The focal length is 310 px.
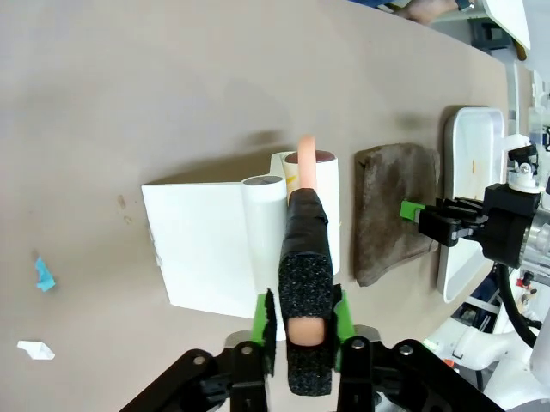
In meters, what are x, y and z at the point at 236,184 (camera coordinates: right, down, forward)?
(-0.023, -0.016, 0.188)

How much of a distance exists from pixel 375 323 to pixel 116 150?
0.411 metres

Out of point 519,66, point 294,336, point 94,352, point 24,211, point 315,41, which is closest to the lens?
point 294,336

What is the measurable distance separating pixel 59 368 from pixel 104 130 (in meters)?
0.203

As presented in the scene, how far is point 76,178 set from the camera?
7.38 inches

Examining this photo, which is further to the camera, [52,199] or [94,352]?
[94,352]

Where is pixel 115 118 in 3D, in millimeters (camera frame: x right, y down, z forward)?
(-113, -65, 195)

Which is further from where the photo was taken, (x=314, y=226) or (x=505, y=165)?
(x=505, y=165)

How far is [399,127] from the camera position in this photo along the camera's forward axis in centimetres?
36.8

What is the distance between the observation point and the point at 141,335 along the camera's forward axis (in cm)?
23.7

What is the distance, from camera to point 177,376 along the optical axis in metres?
0.082

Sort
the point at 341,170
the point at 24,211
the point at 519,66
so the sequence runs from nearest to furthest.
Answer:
the point at 24,211 < the point at 341,170 < the point at 519,66

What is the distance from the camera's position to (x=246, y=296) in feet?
0.697

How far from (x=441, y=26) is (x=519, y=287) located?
208.2cm

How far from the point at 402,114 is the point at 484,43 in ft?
10.385

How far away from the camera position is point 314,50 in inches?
10.78

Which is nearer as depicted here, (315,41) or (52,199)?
(52,199)

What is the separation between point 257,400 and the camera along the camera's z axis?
0.249ft

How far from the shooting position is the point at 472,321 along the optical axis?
195.0 centimetres

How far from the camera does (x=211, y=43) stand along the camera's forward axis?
0.220m

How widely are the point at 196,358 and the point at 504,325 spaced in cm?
227.4

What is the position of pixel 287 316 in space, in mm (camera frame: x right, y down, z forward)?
(5, 41, 115)

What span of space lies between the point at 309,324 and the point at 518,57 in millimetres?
3519
